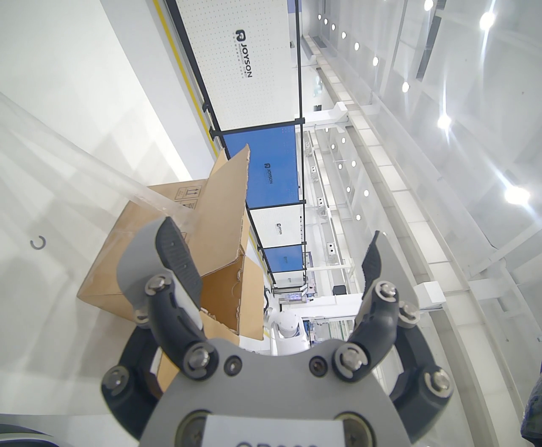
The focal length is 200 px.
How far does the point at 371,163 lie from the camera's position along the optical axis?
19.639ft

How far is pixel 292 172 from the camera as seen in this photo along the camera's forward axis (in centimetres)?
314.3

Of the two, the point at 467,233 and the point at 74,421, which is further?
the point at 467,233

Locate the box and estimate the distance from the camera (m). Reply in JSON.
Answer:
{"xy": [117, 235], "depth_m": 0.341}

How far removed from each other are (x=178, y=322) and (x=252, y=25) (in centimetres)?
253.5

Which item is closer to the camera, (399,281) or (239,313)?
(399,281)

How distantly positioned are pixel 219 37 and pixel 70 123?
2247 mm

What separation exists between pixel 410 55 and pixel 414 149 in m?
2.05

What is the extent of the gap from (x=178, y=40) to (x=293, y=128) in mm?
1499

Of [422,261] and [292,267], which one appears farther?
[292,267]

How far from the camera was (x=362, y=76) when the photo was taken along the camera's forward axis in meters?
6.14

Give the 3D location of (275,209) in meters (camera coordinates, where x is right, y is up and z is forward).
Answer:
(-0.012, 0.267, 3.792)

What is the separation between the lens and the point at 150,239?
9.0 centimetres

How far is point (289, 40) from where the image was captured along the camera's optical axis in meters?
1.88

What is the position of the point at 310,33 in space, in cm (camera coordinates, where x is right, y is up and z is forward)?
(132.6, 751.5, 757.7)

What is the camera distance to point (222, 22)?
1.74 m

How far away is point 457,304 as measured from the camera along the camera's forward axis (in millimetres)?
3693

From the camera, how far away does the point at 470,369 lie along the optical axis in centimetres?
317.7
